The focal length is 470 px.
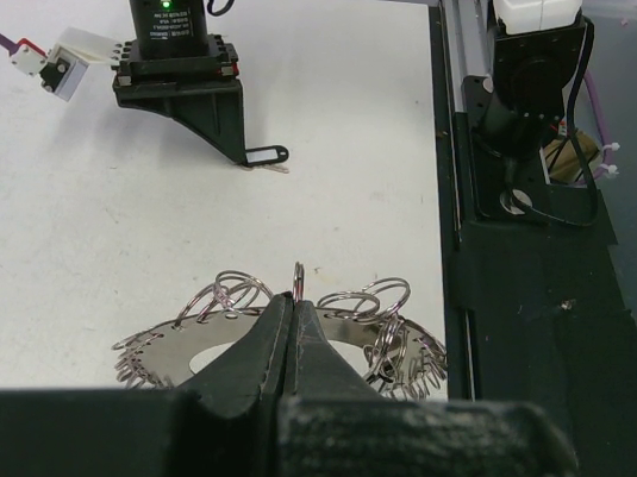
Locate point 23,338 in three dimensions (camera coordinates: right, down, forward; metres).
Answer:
(-0.227, 0.077, 0.350)

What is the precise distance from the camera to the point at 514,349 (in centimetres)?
36.4

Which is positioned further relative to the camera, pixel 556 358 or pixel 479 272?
pixel 479 272

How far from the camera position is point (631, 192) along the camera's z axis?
1.512 ft

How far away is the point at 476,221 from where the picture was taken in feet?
1.413

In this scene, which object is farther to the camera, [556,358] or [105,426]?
[556,358]

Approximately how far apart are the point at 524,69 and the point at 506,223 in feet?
0.438

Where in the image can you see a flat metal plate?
[187, 350]

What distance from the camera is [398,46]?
1.872 ft

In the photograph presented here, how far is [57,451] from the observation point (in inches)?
1.20

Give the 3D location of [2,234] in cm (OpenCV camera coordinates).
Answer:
(-27.6, -0.3, 40.0)

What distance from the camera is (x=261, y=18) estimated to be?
59.0cm

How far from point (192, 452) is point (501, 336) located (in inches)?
14.53

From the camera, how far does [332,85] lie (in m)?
0.526

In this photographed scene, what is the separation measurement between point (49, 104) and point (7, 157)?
0.258 feet

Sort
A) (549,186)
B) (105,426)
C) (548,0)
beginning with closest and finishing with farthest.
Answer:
(105,426), (548,0), (549,186)

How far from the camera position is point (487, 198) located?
1.437ft

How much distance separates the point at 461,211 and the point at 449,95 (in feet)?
0.527
